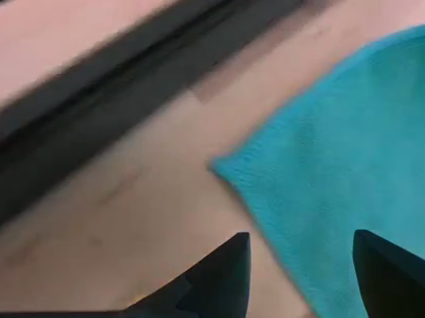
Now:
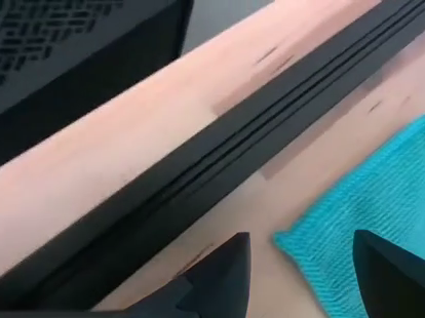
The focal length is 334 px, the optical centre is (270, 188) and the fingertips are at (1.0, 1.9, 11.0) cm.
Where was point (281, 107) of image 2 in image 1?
[211, 23]
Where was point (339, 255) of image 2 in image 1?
[280, 181]
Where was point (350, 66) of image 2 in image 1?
out of view
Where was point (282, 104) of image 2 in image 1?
[212, 20]
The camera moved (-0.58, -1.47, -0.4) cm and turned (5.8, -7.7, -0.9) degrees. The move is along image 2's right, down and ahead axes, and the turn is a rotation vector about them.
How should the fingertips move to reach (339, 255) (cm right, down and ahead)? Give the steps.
In image 1: (280, 181)
Lens distortion: small
Corrected for the turn = (280, 181) rotated by (-5.8, 7.7, 0.9) degrees = (325, 216)
Parallax in y = 216 − 255 = -39 px
Pixels from centre = 216 − 188 = 28 px
Depth = (focal length × move down − pixels from centre × move ahead) / parallax = (334 × (-1.47) − 28 × (-0.4)) / (-39) = (-490.98 − (-11.2)) / (-39) = -479.78 / (-39) = 12.3 cm
Right of the camera = (x − centre x) × depth / focal length = (339 − 270) × 12.3 / 334 = 2.5 cm
Down from the camera = (y − centre y) × depth / focal length = (255 − 188) × 12.3 / 334 = 2.5 cm
From the fingertips = (right, down, depth) − fingertips = (2.5, 2.5, 12.3) − (1.0, 1.9, 11.0) = (1.5, 0.6, 1.3) cm
Is that point where the fingertips would close? maybe
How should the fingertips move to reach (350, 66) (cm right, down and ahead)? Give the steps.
In image 1: out of view, so can't triangulate
Estimated depth ≈ 12.4 cm
Right of the camera = (x − centre x) × depth / focal length = (350 − 270) × 12.4 / 334 = 3.0 cm
Down from the camera = (y − centre y) × depth / focal length = (66 − 188) × 12.4 / 334 = -4.5 cm
From the fingertips = (right, down, depth) − fingertips = (3.0, -4.5, 12.4) − (1.0, 1.9, 11.0) = (2.0, -6.4, 1.4) cm
Is that point where the fingertips would close? no
